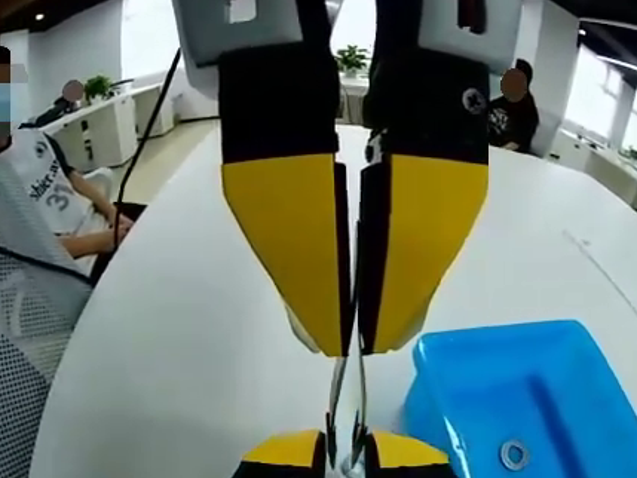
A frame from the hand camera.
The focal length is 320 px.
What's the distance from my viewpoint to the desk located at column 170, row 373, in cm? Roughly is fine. 17 centimetres.
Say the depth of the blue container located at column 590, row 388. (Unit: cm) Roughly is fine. Somewhere near 12 centimetres.
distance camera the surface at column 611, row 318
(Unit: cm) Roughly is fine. 21 centimetres.
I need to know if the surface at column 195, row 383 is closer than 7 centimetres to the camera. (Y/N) N
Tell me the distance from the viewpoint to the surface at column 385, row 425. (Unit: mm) The depth is 144 millimetres.
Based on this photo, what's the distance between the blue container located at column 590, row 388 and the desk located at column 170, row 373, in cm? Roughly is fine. Roughly 26 centimetres.
